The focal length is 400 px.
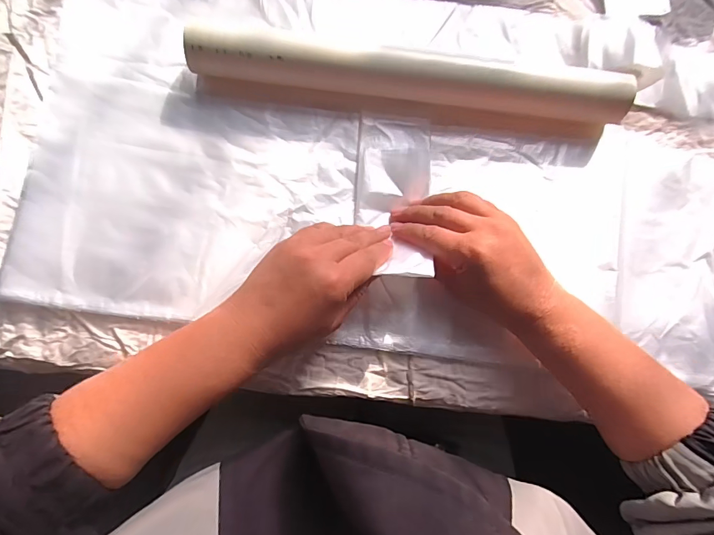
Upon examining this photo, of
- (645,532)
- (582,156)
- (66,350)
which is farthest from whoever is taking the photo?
(582,156)

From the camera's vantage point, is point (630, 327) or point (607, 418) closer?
point (607, 418)

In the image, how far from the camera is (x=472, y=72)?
33.2cm

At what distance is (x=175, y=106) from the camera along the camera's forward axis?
335 millimetres

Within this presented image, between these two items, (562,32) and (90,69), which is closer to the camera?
(90,69)

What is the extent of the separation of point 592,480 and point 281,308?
42.1 cm

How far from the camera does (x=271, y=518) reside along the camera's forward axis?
19.0 cm

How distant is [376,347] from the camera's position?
0.32 meters

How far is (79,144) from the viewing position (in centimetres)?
31.8

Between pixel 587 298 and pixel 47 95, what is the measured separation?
1.554 ft

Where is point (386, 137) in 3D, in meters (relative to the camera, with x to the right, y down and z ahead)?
(0.025, -0.112, 0.344)

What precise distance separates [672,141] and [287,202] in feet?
1.16

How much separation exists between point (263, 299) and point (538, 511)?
213 millimetres

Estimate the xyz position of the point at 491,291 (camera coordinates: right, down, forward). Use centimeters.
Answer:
(9.5, 1.7, 28.3)

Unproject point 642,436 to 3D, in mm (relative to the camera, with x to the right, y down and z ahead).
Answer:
(184, 109, 258)

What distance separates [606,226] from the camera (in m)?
0.35

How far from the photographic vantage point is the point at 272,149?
337 mm

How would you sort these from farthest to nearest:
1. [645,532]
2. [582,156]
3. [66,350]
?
[582,156] → [66,350] → [645,532]

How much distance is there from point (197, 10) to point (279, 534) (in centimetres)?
40.0

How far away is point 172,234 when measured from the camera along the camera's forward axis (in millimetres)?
319

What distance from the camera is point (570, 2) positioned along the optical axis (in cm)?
38.1

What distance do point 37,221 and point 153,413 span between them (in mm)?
196

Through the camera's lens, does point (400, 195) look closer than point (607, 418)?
No
